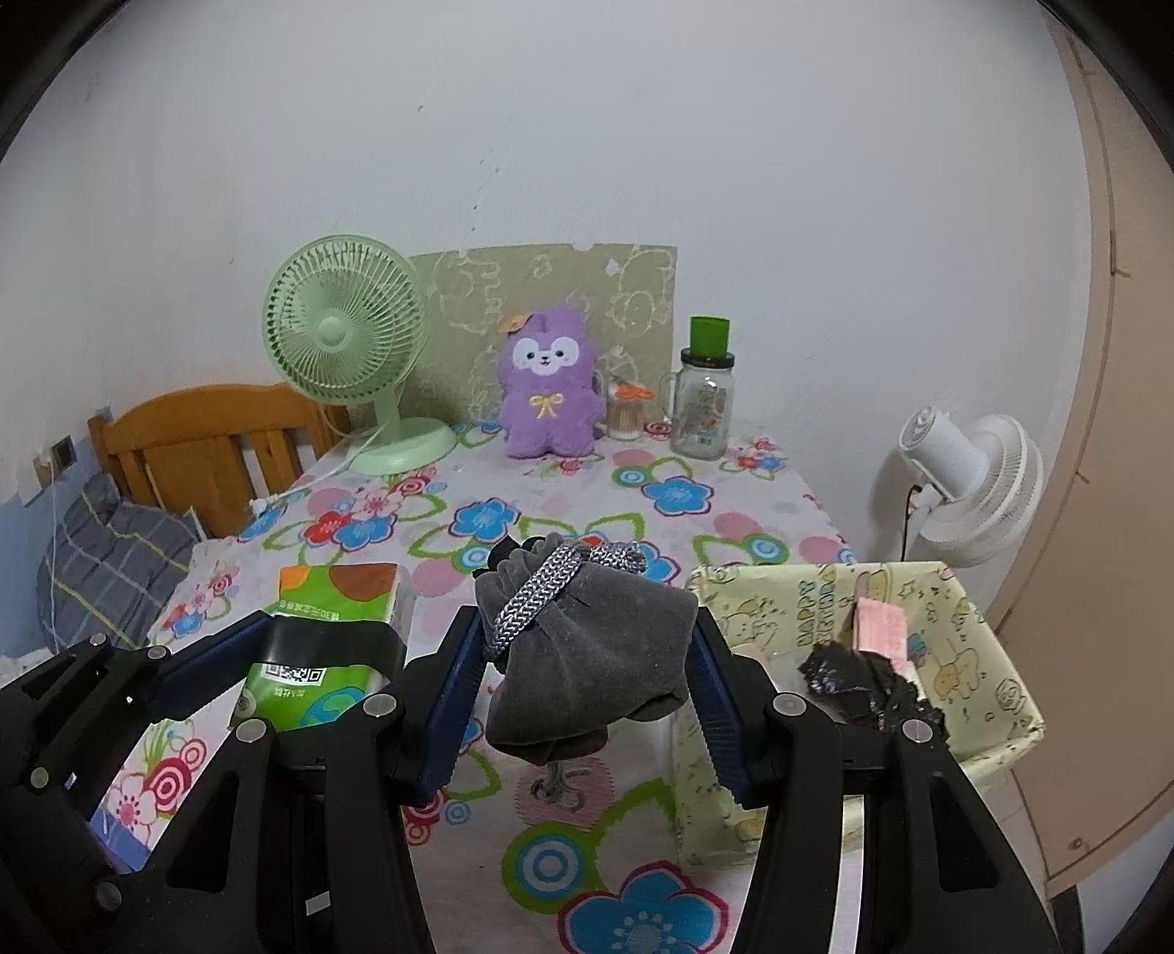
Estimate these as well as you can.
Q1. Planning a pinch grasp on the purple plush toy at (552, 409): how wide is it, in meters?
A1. Probably around 0.123 m.

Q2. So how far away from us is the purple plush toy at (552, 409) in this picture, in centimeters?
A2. The camera is 57.8 cm from the purple plush toy at (552, 409).

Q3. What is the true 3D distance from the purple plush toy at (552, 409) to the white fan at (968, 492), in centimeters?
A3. It comes to 68.0 cm.

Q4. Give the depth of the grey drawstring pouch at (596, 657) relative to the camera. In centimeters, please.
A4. It's roughly 9.7 cm from the lens.

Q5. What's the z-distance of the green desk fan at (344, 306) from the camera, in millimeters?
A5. I'd estimate 421 mm.

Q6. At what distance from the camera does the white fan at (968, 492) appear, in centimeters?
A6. Somewhere near 54.2 cm.

